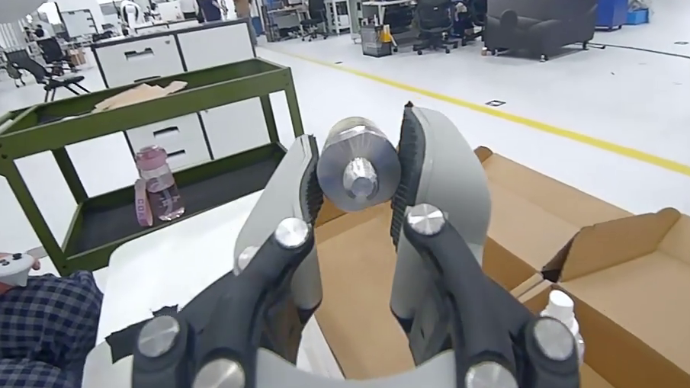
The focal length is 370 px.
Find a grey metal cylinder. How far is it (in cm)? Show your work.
Position in the image: (358, 170)
Endpoints: (317, 176), (395, 150)
Size in pixels = sqrt((395 - 317)^2 + (176 - 150)^2) = 82 px
True size ≈ 2.6 cm
Distance = focal length * true size / size in pixels = 370 * 2.6 / 82 = 11.7 cm
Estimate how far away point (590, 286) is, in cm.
34.5
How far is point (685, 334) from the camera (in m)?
0.29
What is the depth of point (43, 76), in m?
4.39
